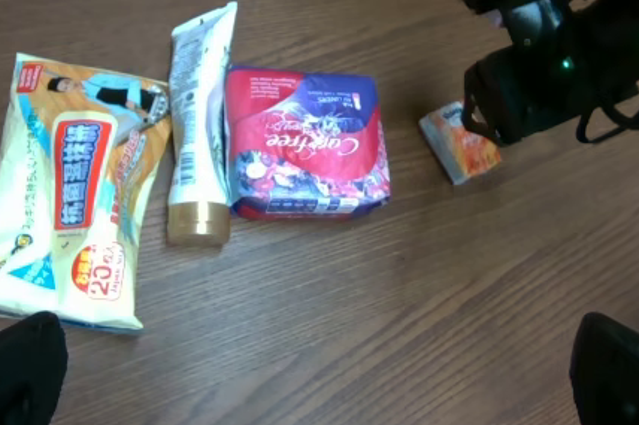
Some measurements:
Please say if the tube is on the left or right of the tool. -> left
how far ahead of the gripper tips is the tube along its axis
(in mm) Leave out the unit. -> 231
